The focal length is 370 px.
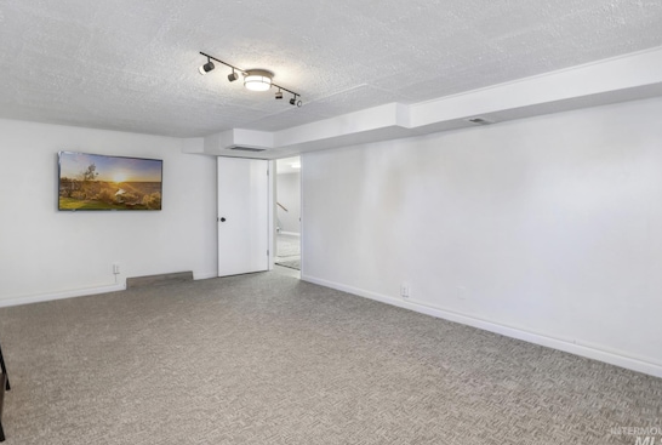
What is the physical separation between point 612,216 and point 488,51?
1767 mm

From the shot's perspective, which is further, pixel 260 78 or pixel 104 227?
pixel 104 227

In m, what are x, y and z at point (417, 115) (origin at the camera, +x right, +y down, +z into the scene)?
(0.90, -1.12, 3.91)

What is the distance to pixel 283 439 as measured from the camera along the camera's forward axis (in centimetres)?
211

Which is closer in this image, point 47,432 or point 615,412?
point 47,432

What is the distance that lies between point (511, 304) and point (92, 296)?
5.09m

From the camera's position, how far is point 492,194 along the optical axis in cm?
388

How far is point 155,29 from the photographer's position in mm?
2095

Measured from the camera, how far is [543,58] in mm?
2696

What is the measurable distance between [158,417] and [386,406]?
1423 mm

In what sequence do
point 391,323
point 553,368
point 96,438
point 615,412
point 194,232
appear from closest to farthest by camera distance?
point 96,438, point 615,412, point 553,368, point 391,323, point 194,232

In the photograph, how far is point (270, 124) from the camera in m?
4.73

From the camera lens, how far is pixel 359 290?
17.2 ft

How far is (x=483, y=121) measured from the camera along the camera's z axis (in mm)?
3737

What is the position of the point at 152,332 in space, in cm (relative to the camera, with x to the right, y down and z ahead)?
(-178, 109, 364)

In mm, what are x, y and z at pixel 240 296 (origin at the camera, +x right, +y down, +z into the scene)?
(-1249, 1007, 5073)

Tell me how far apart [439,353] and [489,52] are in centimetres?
243

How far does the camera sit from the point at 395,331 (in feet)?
12.7

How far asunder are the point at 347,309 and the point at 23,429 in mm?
3162

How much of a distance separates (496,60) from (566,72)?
2.12 feet

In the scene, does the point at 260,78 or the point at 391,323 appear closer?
the point at 260,78

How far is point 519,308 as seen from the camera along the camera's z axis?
12.3ft

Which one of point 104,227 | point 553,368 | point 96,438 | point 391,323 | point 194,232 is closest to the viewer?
point 96,438
